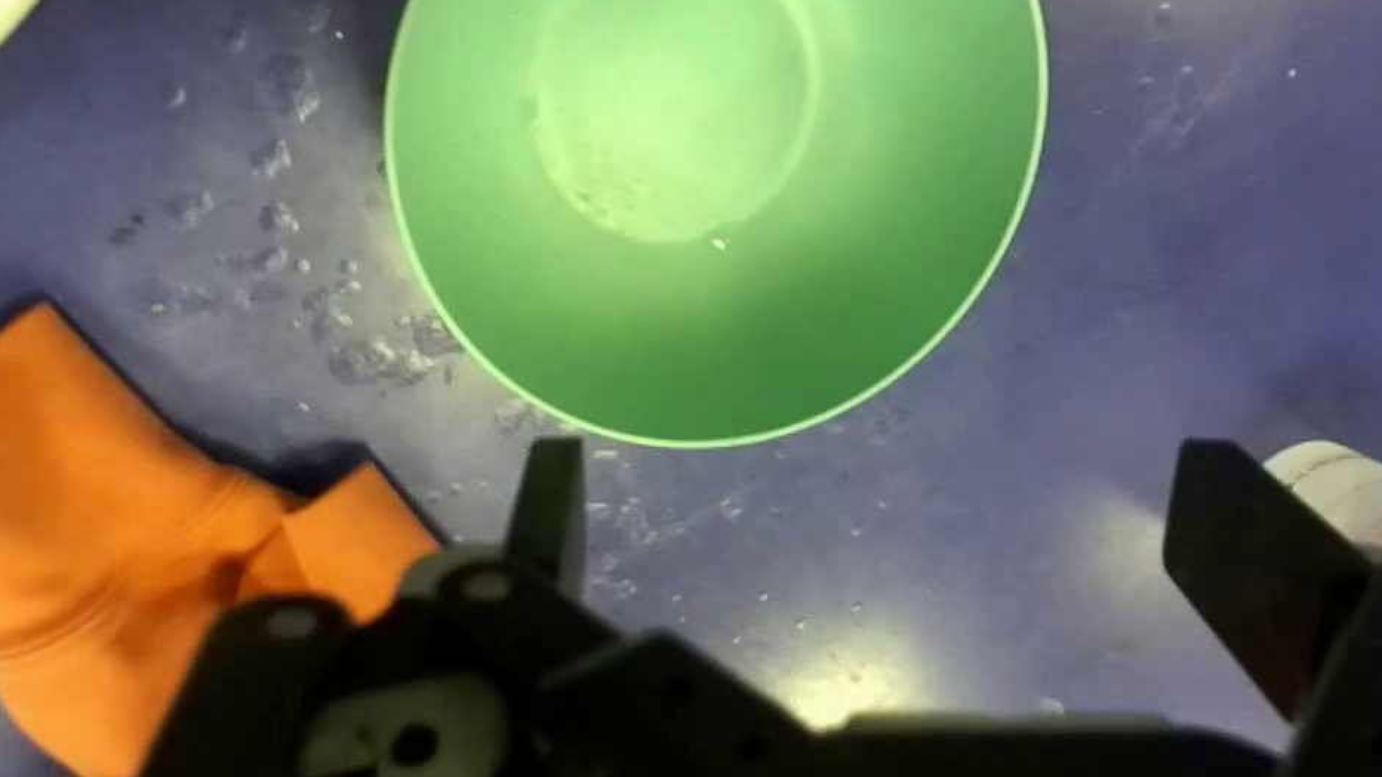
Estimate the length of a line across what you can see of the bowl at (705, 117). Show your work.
Actual span ≈ 16.3 cm
Edge pixels: (387, 133), (1042, 133)
Span in the image = 1042 − 387 = 655 px
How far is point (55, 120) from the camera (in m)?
0.293
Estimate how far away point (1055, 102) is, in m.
0.363
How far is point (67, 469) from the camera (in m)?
0.302
